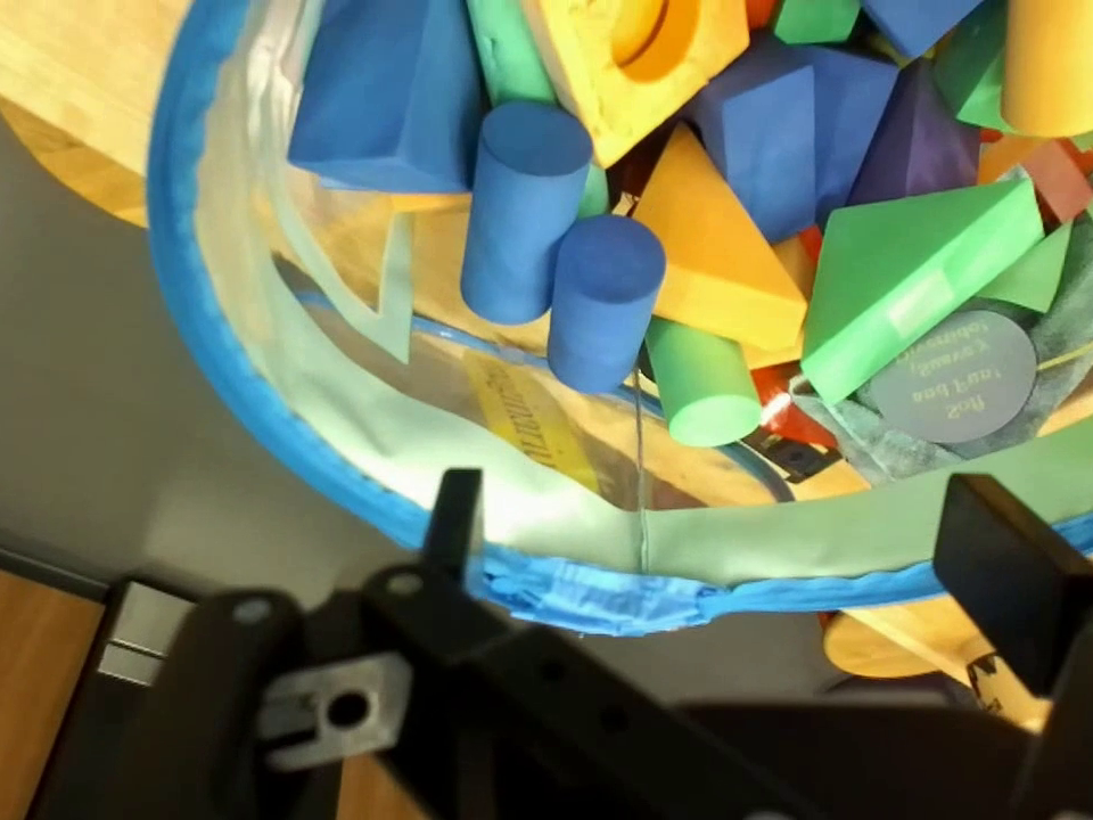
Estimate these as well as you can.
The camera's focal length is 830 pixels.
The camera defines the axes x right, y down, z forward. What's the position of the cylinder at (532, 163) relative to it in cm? -0.9, -8.1, 27.2
